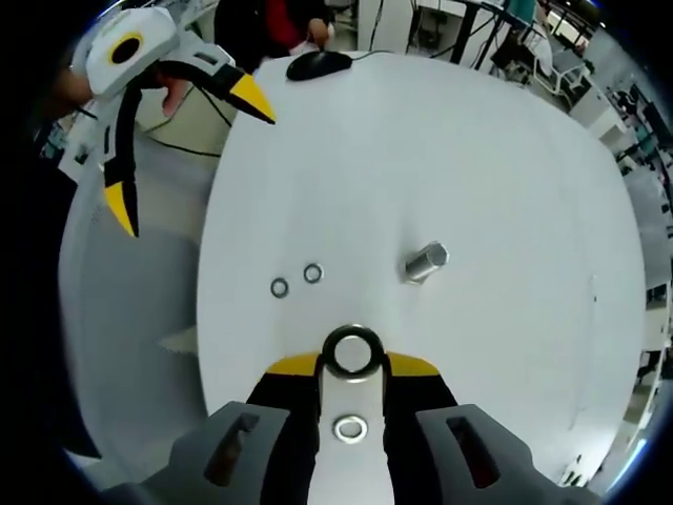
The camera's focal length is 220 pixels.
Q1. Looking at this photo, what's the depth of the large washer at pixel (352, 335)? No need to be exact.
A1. Around 5 inches.

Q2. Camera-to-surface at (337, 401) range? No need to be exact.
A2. Around 7 inches.

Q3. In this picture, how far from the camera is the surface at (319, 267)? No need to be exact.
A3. Around 8 inches.

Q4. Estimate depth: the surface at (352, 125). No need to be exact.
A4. Around 9 inches.

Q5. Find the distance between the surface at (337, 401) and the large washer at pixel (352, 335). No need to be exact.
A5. Around 4 inches.

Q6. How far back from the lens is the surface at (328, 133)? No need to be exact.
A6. Around 9 inches.

